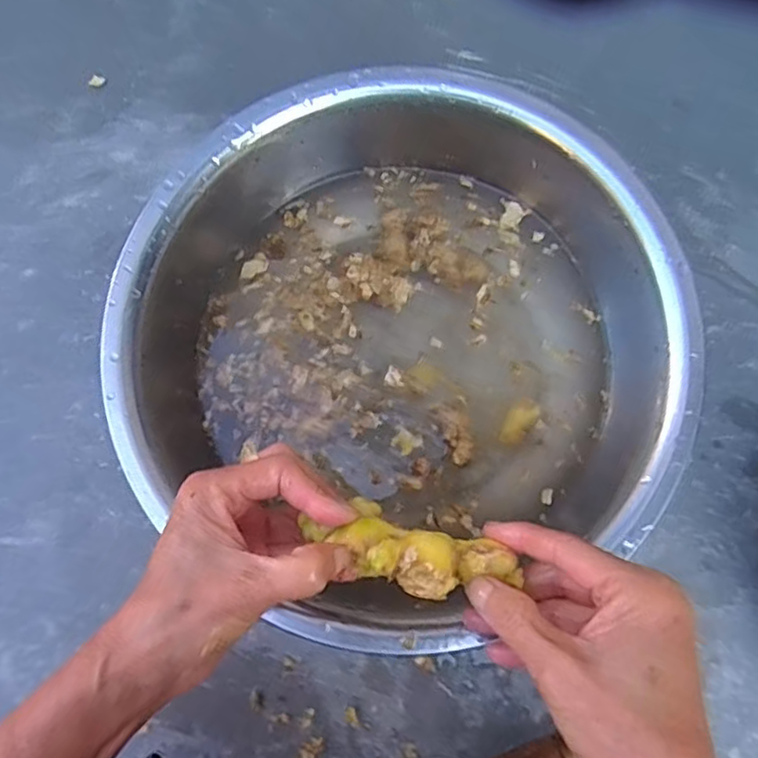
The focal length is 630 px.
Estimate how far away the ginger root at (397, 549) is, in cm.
28.6
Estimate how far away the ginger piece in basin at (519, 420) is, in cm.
41.4
